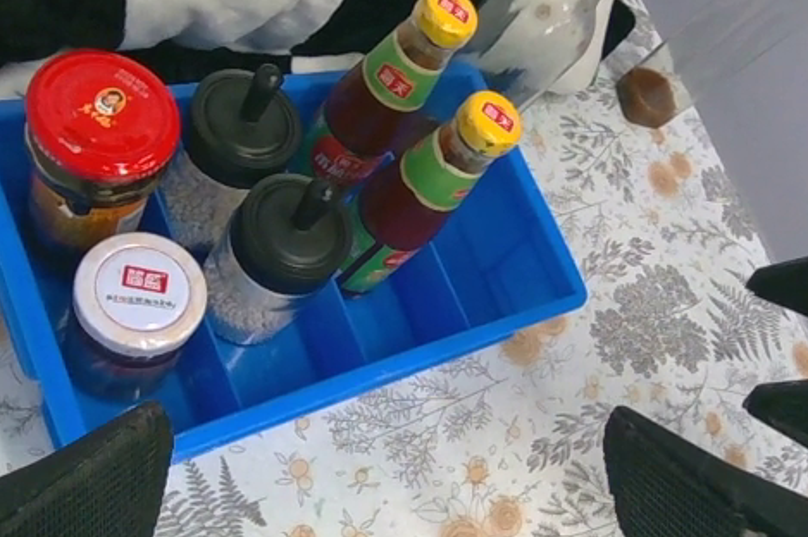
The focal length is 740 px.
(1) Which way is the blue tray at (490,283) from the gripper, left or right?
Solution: right
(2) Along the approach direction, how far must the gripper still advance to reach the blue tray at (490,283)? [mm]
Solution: approx. 314 mm
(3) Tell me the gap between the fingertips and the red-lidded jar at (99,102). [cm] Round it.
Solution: approx. 25 cm
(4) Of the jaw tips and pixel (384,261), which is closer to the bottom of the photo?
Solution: the jaw tips
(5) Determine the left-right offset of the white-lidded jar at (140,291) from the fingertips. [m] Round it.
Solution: left 0.12 m
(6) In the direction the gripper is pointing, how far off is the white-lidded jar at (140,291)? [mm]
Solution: approx. 155 mm
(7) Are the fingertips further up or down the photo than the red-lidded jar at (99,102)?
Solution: down
